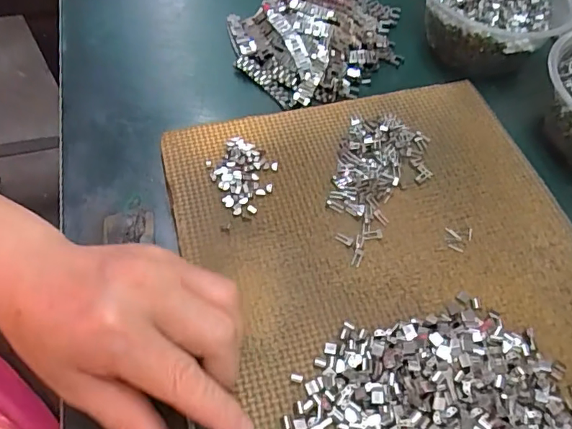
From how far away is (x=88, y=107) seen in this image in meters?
0.394

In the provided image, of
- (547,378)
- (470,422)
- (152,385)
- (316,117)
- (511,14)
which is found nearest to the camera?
(152,385)

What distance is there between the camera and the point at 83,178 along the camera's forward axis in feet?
1.170

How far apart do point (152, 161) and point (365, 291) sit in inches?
7.07

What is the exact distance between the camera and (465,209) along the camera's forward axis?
1.162ft

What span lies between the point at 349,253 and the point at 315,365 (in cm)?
7.7

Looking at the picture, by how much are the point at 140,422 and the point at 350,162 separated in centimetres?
22.0

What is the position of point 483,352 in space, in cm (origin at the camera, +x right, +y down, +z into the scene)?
(10.9, 7.6, 28.6)

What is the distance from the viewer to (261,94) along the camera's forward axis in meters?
0.416

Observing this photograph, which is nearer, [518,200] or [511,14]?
[518,200]

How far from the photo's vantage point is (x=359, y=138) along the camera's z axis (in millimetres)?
378

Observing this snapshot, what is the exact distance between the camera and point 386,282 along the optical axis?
0.321m

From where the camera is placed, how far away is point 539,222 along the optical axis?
35.4cm

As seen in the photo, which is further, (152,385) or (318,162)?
(318,162)

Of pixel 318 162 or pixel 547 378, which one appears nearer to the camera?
pixel 547 378

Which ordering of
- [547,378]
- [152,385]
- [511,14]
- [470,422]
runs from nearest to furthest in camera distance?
[152,385] < [470,422] < [547,378] < [511,14]

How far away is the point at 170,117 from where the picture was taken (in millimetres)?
397

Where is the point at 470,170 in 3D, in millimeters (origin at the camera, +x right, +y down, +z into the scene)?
(136, -33, 373)

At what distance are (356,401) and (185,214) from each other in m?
0.158

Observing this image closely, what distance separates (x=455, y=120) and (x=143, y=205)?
252 mm

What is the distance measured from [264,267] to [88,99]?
209mm

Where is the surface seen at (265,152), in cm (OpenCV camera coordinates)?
(-1.6, -4.7, 36.8)

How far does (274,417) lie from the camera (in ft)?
0.897
